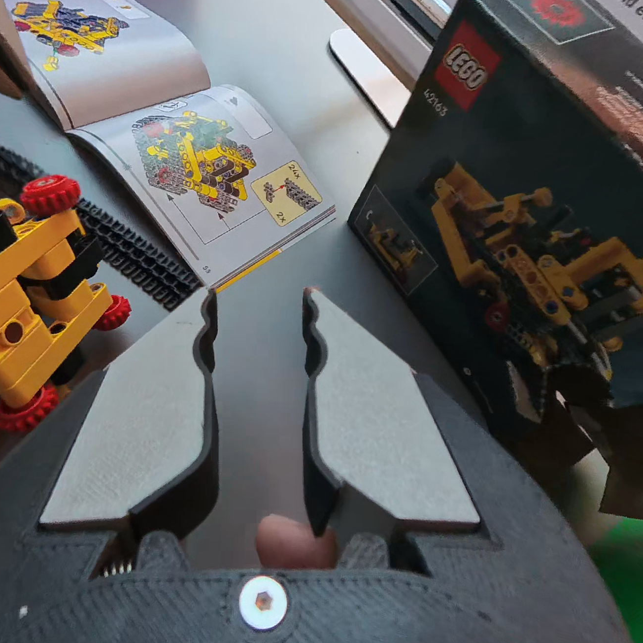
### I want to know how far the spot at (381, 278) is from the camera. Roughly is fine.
It's about 23 cm away.

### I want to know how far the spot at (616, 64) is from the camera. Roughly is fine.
It's about 14 cm away.

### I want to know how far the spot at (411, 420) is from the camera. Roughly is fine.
It's about 9 cm away.

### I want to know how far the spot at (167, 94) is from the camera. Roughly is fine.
It's about 23 cm away.

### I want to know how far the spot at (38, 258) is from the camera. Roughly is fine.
It's about 11 cm away.

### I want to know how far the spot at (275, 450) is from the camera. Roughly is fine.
It's about 16 cm away.

